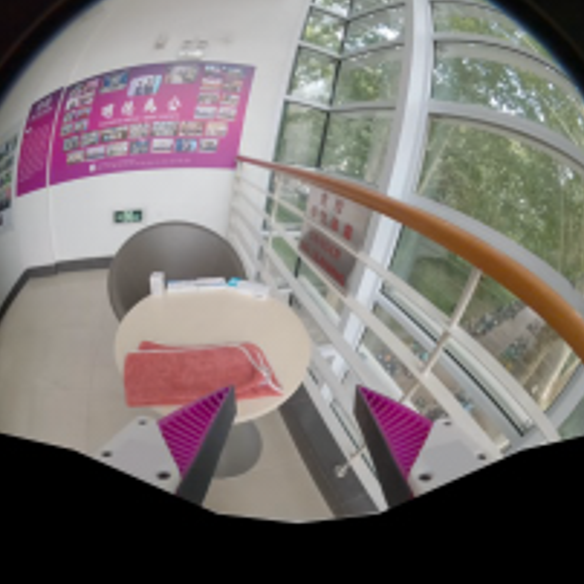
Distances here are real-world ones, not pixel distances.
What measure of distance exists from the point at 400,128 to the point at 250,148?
60.60 inches

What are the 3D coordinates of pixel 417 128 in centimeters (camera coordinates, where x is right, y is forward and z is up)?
(88.0, 134.0, 116.1)

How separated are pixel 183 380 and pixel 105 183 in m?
2.460

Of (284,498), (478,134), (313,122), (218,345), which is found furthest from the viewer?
(313,122)

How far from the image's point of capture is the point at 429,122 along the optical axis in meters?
1.290

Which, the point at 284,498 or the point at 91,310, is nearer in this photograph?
the point at 284,498

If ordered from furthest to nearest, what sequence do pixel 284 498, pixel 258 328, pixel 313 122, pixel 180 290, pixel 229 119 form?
pixel 313 122 > pixel 229 119 > pixel 284 498 > pixel 180 290 > pixel 258 328

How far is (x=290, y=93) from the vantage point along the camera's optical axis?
2.120 m

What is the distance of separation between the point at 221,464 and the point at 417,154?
2272 mm

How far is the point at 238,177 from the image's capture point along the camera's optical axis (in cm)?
227.7

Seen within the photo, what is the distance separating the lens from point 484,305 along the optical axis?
1212 mm

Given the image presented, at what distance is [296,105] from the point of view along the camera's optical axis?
2247mm

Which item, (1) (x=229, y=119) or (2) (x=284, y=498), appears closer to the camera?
(2) (x=284, y=498)

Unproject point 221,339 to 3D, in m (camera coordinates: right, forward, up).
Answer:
(-0.204, 0.700, -0.136)

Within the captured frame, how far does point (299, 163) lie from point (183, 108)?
148.2 cm

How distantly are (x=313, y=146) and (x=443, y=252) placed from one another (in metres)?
1.966

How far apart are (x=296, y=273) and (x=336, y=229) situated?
2.631m

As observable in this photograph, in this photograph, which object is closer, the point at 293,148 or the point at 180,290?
the point at 180,290

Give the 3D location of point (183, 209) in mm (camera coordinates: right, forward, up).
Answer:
(-1127, 2361, 854)

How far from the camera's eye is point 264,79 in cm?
186.1

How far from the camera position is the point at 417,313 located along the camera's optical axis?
1.768m

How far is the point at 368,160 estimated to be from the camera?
2063mm

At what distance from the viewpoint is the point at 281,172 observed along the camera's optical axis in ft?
4.043
